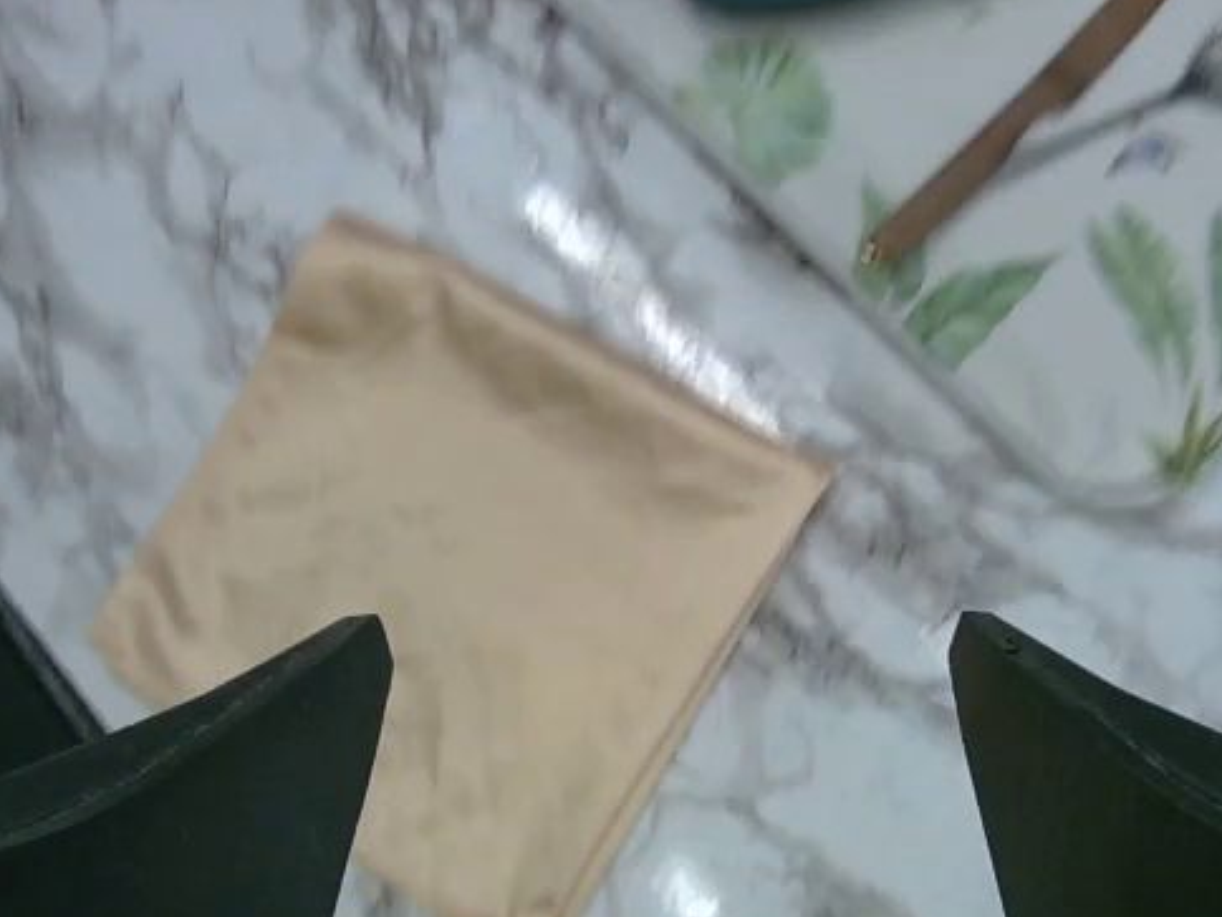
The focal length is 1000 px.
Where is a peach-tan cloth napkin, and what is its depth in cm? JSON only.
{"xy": [438, 463], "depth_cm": 44.0}
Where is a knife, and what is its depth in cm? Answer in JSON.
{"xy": [1122, 16], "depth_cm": 41.4}
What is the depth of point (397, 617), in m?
0.436
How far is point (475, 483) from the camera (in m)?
0.437
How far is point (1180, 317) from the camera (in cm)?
40.2
